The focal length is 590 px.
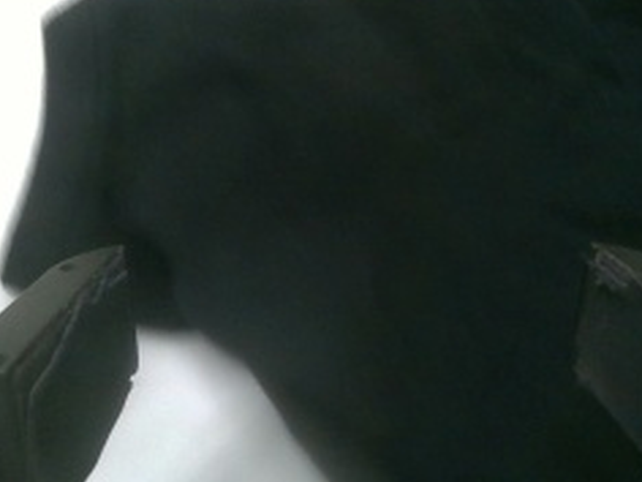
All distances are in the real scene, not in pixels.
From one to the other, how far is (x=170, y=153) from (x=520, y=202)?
11.1 centimetres

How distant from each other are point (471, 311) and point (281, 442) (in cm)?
6.4

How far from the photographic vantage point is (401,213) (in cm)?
18.3

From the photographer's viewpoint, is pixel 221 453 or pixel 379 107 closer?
pixel 221 453

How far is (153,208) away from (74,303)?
0.101 metres

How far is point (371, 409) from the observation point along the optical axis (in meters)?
0.146

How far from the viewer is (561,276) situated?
0.176m

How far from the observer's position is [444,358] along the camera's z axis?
0.159 metres

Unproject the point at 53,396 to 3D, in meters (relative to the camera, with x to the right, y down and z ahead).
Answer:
(-0.032, 0.019, 0.069)

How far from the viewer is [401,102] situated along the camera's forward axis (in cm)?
19.9

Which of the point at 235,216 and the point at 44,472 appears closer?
the point at 44,472

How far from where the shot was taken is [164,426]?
0.489 feet

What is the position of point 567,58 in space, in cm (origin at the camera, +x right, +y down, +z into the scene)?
(9.1, -6.8, 22.3)

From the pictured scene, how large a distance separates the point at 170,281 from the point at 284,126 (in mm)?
61

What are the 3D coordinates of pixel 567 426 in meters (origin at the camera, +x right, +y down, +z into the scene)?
(0.060, 0.045, 0.146)

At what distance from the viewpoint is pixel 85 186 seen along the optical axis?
17.4 centimetres

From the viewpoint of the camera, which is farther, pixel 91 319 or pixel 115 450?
pixel 115 450

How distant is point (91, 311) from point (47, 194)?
0.354ft

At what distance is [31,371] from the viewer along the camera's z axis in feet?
0.217

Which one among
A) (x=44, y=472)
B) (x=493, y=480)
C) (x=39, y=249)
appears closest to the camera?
(x=44, y=472)

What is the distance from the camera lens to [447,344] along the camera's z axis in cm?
16.2

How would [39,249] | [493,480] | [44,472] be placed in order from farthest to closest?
[39,249] > [493,480] > [44,472]

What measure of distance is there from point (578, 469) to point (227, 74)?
147mm
